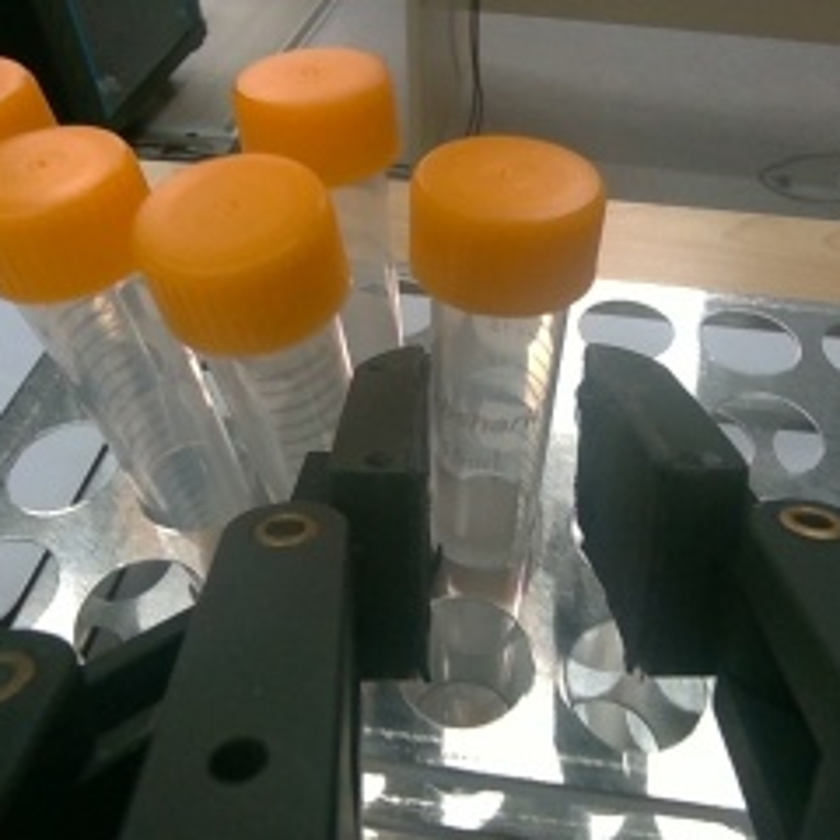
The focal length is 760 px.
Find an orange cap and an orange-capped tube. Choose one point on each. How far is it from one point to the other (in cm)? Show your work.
Orange cap: pixel (313, 96), depth ~ 9.4 cm
Orange-capped tube: pixel (236, 243), depth ~ 7.5 cm
Difference in the image plane ~ 2.3 cm
Depth difference = 9.4 - 7.5 = 1.9 cm
Total distance = sqrt(difference in the image plane**2 + depth difference**2) = sqrt(2.3**2 + 1.9**2) = 3.0 cm
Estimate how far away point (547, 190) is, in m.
0.066
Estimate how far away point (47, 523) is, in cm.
12.0
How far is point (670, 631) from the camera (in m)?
0.082
